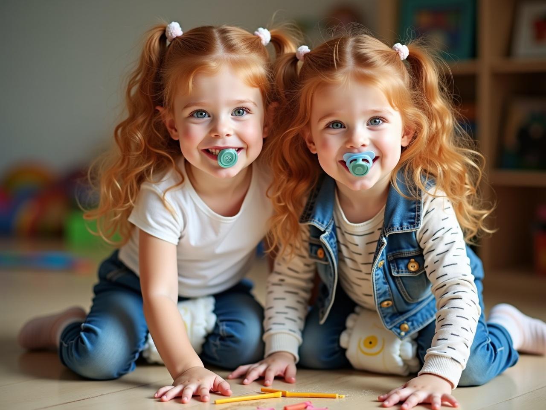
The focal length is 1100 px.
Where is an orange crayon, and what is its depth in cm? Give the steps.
Location: (248, 398)
Opposite edges: (214, 402), (281, 394)
Apparent size = √((281 - 214)² + (402 - 394)²) = 67 px
Physical size ≈ 7.9 cm
Depth = focal length × physical size / apparent size = 1100 × 7.9 / 67 = 129.7 cm
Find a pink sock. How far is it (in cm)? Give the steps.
Location: (48, 329)
Opposite edges: (19, 344), (84, 310)
Apparent size = √((84 - 19)² + (344 - 310)²) = 73 px
Physical size ≈ 10.2 cm
Depth = focal length × physical size / apparent size = 1100 × 10.2 / 73 = 153.7 cm
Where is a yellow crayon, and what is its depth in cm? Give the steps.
Location: (305, 394)
Opposite edges: (261, 390), (344, 396)
Apparent size = √((344 - 261)² + (396 - 390)²) = 83 px
Physical size ≈ 9.8 cm
Depth = focal length × physical size / apparent size = 1100 × 9.8 / 83 = 129.9 cm
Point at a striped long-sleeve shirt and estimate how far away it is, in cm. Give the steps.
Location: (360, 286)
Opposite edges: (268, 285), (473, 285)
Apparent size = 473 - 268 = 205 px
Physical size ≈ 25.2 cm
Depth = focal length × physical size / apparent size = 1100 × 25.2 / 205 = 135.2 cm
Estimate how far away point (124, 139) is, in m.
1.439
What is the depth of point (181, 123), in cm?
136.6
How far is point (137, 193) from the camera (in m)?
1.427
